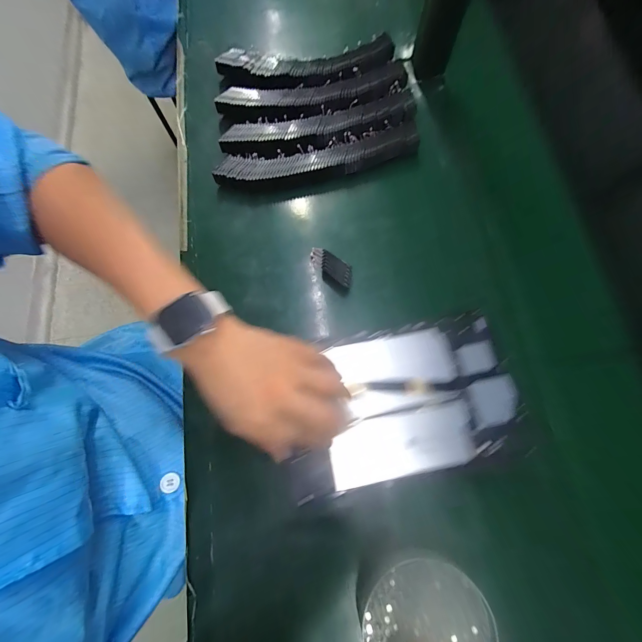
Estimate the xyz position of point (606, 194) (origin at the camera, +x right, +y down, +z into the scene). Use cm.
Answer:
(73.5, -32.5, 73.7)

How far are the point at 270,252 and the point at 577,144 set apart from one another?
2.759 ft

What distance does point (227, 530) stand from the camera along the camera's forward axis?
291mm

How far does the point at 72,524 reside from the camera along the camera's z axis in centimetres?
19.6

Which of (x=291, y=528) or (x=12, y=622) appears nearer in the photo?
(x=12, y=622)

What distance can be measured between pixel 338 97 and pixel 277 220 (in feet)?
0.648

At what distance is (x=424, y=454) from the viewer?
0.279 m

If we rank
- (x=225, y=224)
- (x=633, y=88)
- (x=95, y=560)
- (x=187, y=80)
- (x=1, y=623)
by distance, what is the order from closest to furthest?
(x=1, y=623), (x=95, y=560), (x=225, y=224), (x=187, y=80), (x=633, y=88)

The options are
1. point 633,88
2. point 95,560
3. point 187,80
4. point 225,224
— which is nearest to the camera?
point 95,560

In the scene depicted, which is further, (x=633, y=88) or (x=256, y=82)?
(x=633, y=88)

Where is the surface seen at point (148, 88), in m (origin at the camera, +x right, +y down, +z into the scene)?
(-0.513, -0.693, 0.854)

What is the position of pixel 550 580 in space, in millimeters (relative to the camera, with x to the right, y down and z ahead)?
(313, 354, 391)

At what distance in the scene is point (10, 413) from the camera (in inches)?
7.82

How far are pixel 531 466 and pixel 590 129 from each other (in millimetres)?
769

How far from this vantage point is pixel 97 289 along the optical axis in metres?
1.124

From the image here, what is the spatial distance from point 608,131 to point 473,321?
75.0cm

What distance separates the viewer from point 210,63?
41.9 cm

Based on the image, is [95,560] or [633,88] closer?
[95,560]

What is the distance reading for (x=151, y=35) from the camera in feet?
2.375

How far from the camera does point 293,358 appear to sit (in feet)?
0.816

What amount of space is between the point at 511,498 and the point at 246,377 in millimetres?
525

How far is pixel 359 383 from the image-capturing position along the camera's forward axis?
298 millimetres

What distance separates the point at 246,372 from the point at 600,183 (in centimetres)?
100.3
